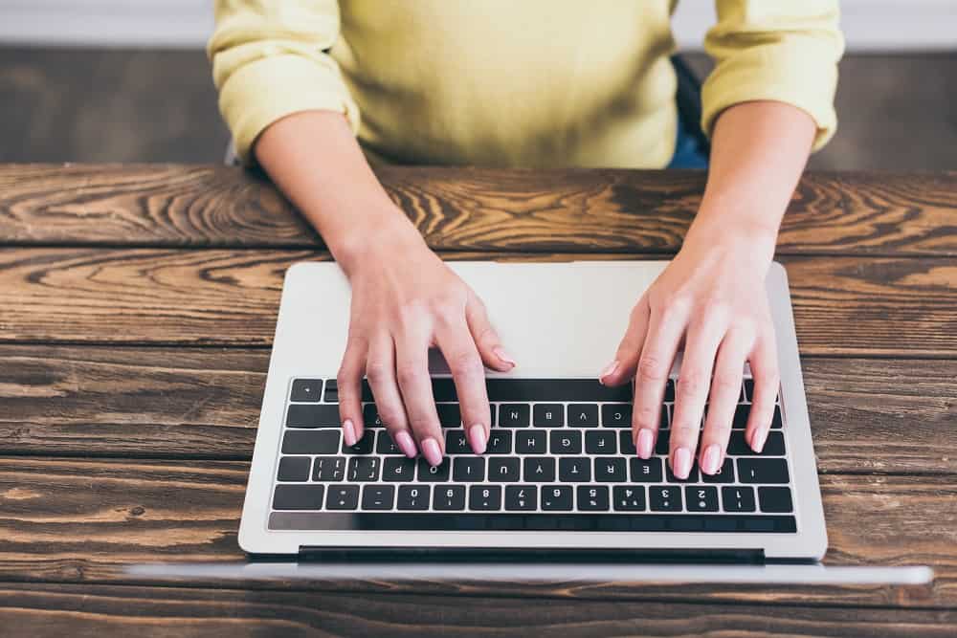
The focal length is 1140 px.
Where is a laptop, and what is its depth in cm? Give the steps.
Location: (526, 448)
Edge pixels: (258, 429), (813, 457)
Size in the image = sqrt((813 - 258)^2 + (457 - 429)^2) = 556 px
Actual size: about 30.2 cm
Distance from the camera = focal length * actual size / size in the image = 1140 * 30.2 / 556 = 61.9 cm
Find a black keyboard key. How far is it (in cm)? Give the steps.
Location: (554, 390)
Edge pixels: (487, 388), (631, 392)
Size in the image = sqrt((631 - 487)^2 + (392 - 388)^2) = 144 px
Actual size: about 8.1 cm
Distance from the camera = focal length * actual size / size in the image = 1140 * 8.1 / 144 = 64.1 cm
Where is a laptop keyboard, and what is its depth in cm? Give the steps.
Location: (522, 469)
Edge pixels: (280, 461), (790, 476)
Size in the image = sqrt((790 - 280)^2 + (476 - 461)^2) = 510 px
Actual size: about 27.5 cm
Distance from the camera = focal length * actual size / size in the image = 1140 * 27.5 / 510 = 61.5 cm
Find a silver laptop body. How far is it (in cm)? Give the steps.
Location: (541, 347)
Edge pixels: (263, 414), (813, 452)
Size in the image = sqrt((813 - 263)^2 + (452 - 414)^2) = 551 px
Actual size: about 30.9 cm
Distance from the camera = focal length * actual size / size in the image = 1140 * 30.9 / 551 = 63.9 cm
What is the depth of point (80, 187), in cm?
78.2
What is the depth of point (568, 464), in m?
0.62
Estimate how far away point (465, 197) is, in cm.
76.2
